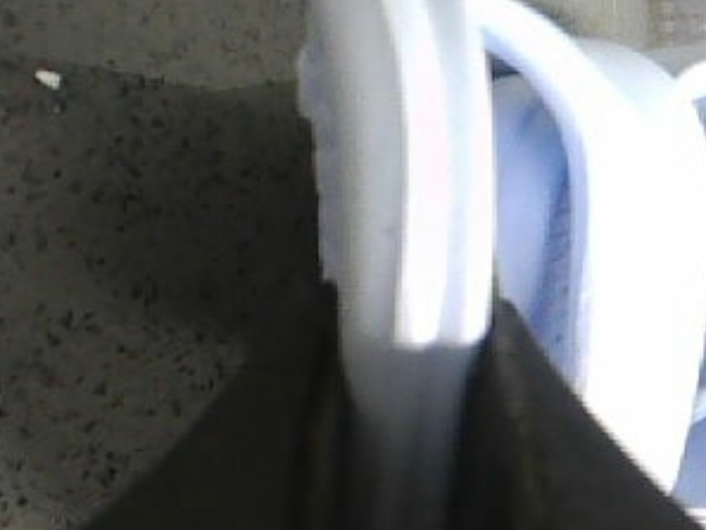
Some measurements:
<question>Of the two, the surface at x=650, y=17 and the surface at x=640, y=136, which one is farther back?
A) the surface at x=640, y=136
B) the surface at x=650, y=17</question>
<answer>B</answer>
<question>Find the real distance, not the image one, between the surface at x=186, y=117 and the surface at x=231, y=390.
A) 13.3cm
B) 6.3cm
C) 2.9cm</question>
<answer>A</answer>
<question>Less than 12cm between the lens and the surface at x=550, y=181?
A) Yes
B) No</question>
<answer>B</answer>
<question>Estimate the real-world distance between the surface at x=640, y=136 and the surface at x=650, y=17.
A) 35.1cm
B) 21.3cm
C) 57.7cm</question>
<answer>A</answer>
